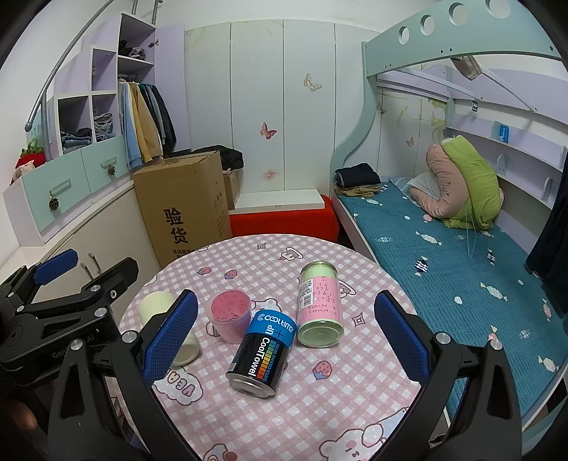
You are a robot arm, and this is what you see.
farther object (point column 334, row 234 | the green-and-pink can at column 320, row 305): point column 334, row 234
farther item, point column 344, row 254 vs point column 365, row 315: point column 344, row 254
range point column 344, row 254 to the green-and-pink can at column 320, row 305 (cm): 23
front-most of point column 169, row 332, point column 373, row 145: point column 169, row 332
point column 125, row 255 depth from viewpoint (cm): 91
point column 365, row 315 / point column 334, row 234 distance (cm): 125
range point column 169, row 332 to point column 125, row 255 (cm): 114
